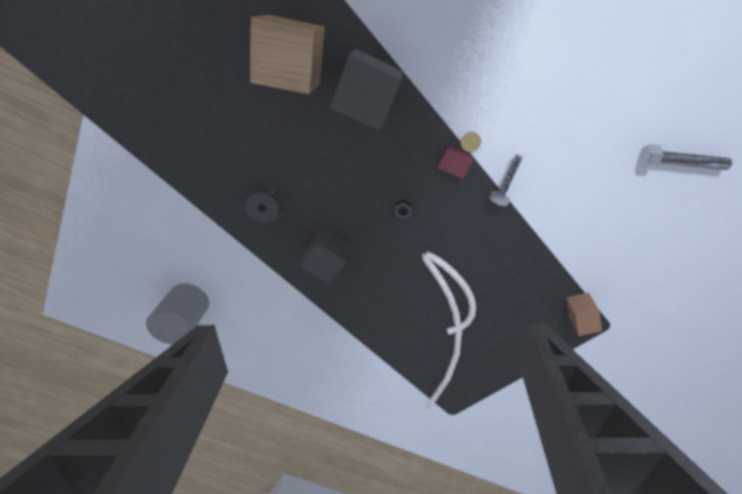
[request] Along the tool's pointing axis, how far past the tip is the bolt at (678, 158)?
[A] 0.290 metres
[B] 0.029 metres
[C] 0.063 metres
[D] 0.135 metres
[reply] A
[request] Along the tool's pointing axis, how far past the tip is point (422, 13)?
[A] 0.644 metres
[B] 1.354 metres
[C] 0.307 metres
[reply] C
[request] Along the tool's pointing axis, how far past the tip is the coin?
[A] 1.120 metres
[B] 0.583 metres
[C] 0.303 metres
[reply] C
